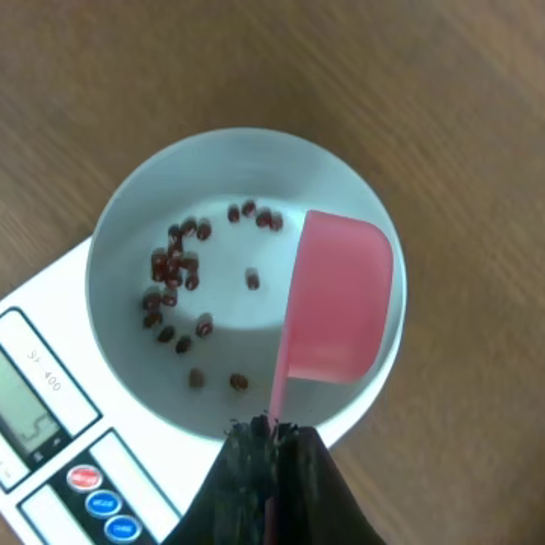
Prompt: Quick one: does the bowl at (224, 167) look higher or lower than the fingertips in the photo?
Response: higher

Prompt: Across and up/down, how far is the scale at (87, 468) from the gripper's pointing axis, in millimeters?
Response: left: 91 millimeters / down: 104 millimeters

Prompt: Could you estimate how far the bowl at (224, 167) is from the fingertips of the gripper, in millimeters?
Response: approximately 143 millimeters

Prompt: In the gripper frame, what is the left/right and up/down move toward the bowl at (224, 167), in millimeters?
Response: left: 26 millimeters / up: 24 millimeters

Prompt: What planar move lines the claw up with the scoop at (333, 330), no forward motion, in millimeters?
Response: right: 12 millimeters / up: 12 millimeters

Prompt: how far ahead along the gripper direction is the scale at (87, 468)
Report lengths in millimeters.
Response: approximately 94 millimeters

